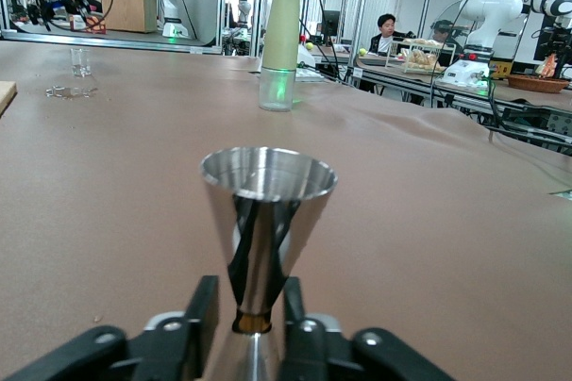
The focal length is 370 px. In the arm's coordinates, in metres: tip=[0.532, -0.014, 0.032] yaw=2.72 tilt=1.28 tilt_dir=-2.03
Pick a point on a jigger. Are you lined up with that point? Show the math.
Jigger: at (277, 206)
Where the gripper would land if it went straight down: (250, 296)
Offset right in the picture ≈ 0.006 m
Offset up in the picture ≈ -0.030 m (measured in the arm's xy plane; from this camera angle, the point appears above the landing spot)
Picture right, in the arm's axes = (cos(yaw), sin(yaw)) = (cos(2.72), sin(2.72)) = (-0.912, 0.409)
Picture up, in the arm's axes = (-sin(yaw), cos(yaw)) = (-0.409, -0.912)
Move = offset right × picture right + offset up × picture up = 0.006 × (-0.912, 0.409) + (-0.030) × (-0.409, -0.912) = (0.007, 0.030) m
Goal = tip + move = (0.532, -0.014) + (0.007, 0.030) = (0.539, 0.016) m
Length of the move = √(0.007² + 0.030²) = 0.031 m
Lined up (within 0.02 m)? 0.031 ≥ 0.02, so no
